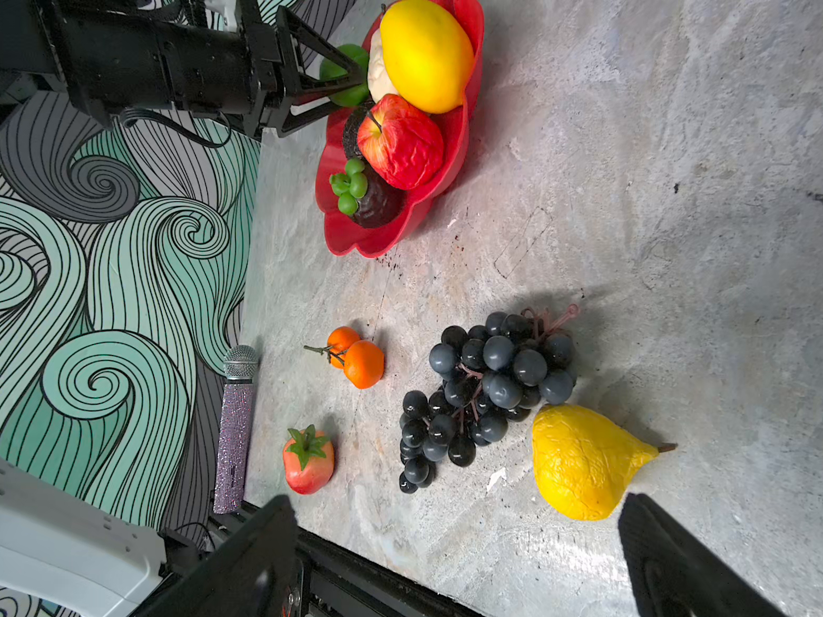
A graduated filter darkens the photo progressively toward its bottom edge. Which of the red apple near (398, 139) or the yellow lemon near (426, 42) gets darkened more?
Answer: the red apple
Which is nearer to bumping into the bottom border of the picture: the yellow lemon or the red apple?
Answer: the red apple
